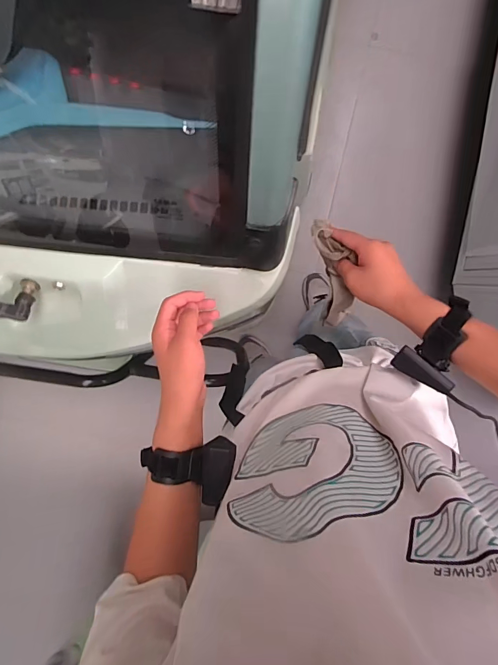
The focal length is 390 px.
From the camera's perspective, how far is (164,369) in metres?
0.439

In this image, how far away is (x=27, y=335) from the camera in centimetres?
61.7

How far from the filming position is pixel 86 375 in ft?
2.963

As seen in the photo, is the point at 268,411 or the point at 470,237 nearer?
the point at 268,411

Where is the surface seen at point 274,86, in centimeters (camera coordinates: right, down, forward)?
(2.0, -19.1, 30.6)

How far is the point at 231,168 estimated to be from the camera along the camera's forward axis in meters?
0.384

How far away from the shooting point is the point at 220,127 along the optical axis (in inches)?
13.73

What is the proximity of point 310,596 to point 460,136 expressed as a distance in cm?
146.2

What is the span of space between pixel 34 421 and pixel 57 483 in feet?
1.137

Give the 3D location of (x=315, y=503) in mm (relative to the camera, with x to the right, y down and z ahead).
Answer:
(55, 141, 325)

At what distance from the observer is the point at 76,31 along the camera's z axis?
121.5 cm

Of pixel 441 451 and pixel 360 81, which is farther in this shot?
pixel 360 81

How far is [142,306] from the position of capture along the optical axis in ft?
1.841

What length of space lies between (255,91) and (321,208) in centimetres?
113.3

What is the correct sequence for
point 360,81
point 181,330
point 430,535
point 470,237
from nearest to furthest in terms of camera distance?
point 430,535 → point 181,330 → point 470,237 → point 360,81

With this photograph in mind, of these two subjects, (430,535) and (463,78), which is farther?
(463,78)

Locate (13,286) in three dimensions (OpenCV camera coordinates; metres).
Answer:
(-0.333, -0.065, 0.560)

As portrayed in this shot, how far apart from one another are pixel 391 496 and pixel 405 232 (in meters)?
1.235

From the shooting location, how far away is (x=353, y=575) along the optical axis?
0.256 metres

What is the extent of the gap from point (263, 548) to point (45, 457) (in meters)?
1.816

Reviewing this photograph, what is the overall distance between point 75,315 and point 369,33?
1265mm

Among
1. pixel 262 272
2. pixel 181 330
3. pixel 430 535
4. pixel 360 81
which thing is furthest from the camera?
pixel 360 81

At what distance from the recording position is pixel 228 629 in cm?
25.9
